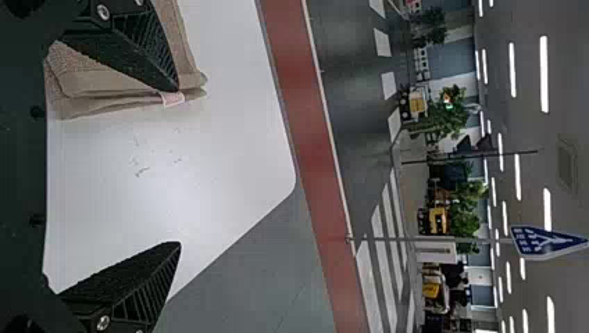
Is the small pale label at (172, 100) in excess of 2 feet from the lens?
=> no
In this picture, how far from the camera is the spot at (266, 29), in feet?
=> 7.2 feet
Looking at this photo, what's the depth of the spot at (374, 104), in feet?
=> 18.0 feet
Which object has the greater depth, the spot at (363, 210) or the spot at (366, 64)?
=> the spot at (366, 64)
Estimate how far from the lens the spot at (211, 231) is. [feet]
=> 1.3 feet
